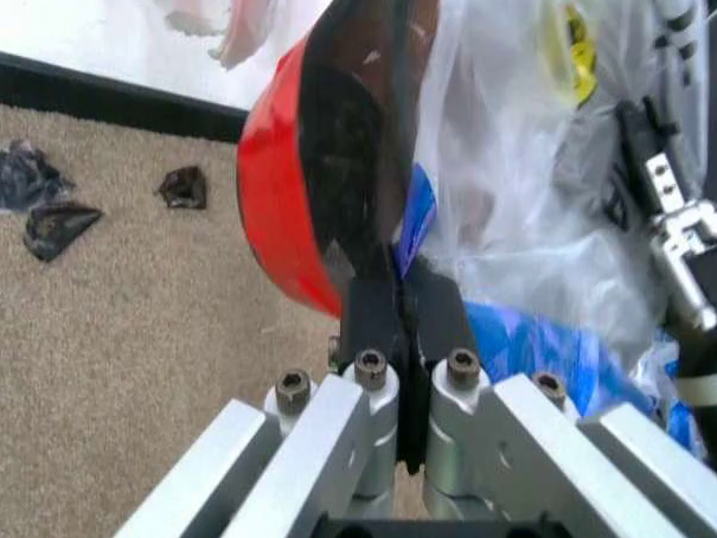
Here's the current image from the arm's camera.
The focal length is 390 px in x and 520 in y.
<question>Which one is more in the foreground, pixel 691,338 or pixel 273,314?</question>
<answer>Pixel 691,338</answer>
<question>Tell me whether pixel 648,300 is closer to the camera than pixel 157,448.</question>
<answer>Yes</answer>
<question>From this vantage point, how far off is pixel 84,335 in cm?</question>
<answer>~37.6cm</answer>
